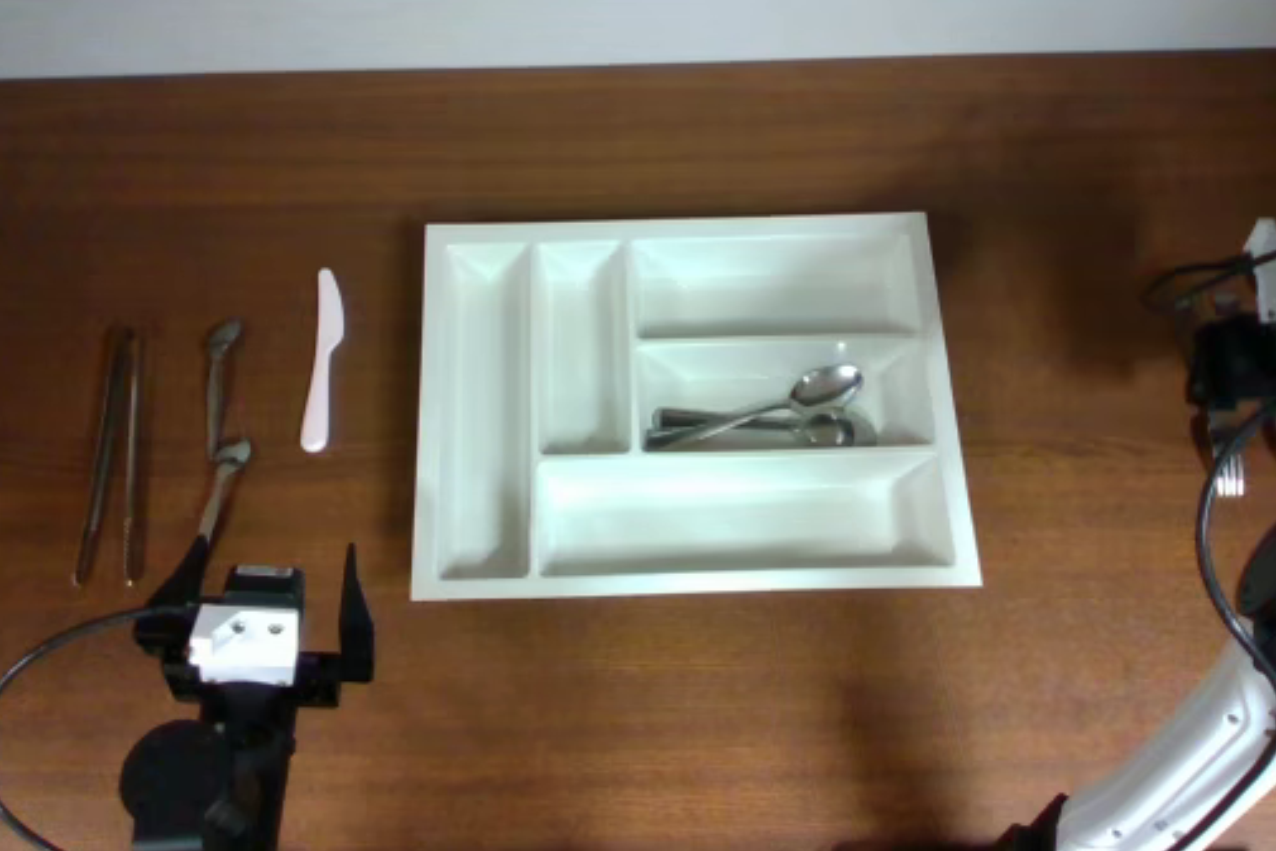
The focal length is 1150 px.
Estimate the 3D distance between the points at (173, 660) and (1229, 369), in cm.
75.7
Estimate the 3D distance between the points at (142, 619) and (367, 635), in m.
0.13
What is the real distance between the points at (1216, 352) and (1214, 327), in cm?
2.0
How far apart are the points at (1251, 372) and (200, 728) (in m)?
0.74
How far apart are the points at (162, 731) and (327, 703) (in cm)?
15.0
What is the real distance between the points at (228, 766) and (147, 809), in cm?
4.3
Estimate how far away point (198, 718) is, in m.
0.60
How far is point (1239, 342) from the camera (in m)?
0.83
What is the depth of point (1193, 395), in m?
0.91
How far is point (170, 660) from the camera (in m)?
0.69
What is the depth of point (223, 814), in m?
0.59
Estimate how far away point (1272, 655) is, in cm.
55.6
